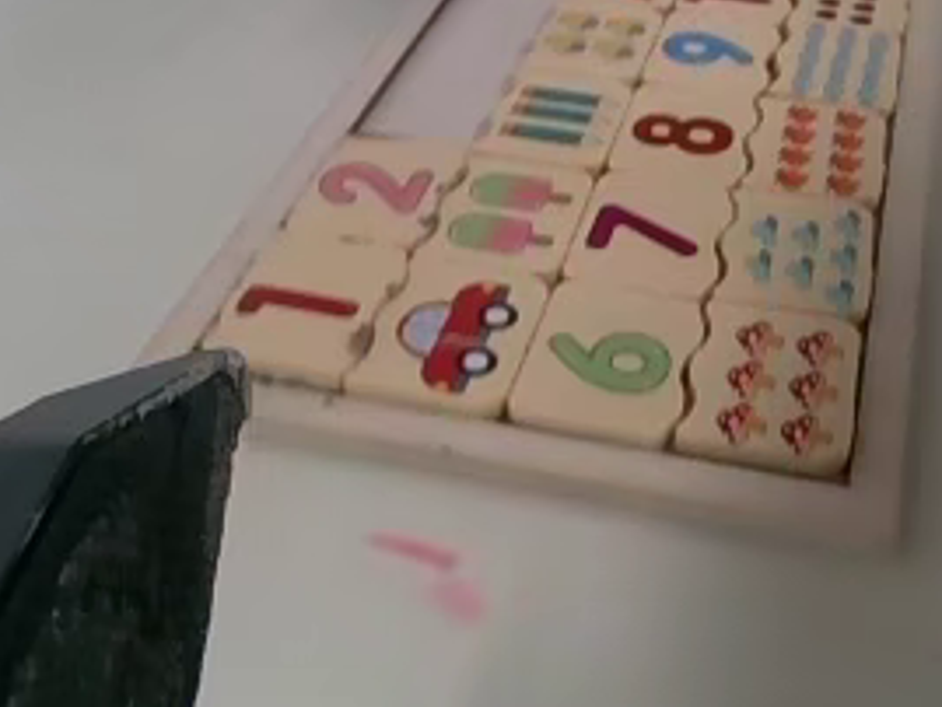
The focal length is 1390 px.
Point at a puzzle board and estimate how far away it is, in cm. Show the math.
Location: (597, 239)
Endpoints: (292, 163), (918, 262)
Size in the image = sqrt((918 - 292)^2 + (262 - 163)^2) = 634 px
Physical size: about 12.8 cm
Depth = focal length * physical size / size in the image = 1390 * 12.8 / 634 = 28.1 cm
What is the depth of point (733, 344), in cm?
24.4
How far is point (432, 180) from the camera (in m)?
0.28
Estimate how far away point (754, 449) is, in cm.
22.4
